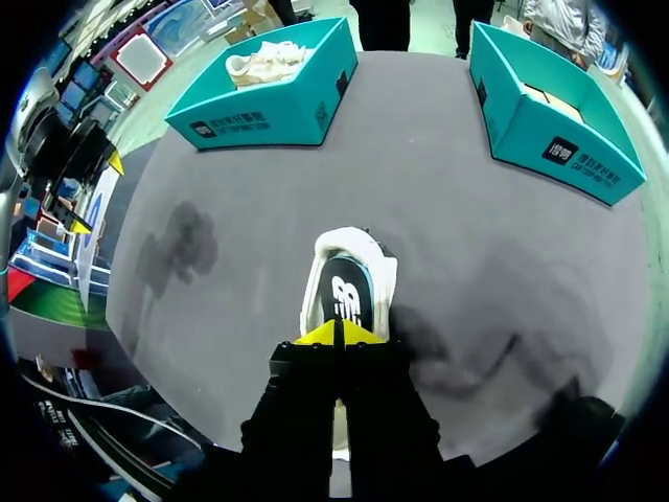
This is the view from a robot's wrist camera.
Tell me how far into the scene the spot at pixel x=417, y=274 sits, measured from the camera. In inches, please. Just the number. 10.5
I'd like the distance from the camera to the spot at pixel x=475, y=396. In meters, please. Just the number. 0.199
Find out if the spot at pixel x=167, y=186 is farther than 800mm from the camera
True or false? false
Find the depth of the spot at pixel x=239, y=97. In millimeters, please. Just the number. 264
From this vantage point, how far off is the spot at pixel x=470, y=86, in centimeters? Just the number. 32.7
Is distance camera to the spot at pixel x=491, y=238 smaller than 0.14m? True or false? false
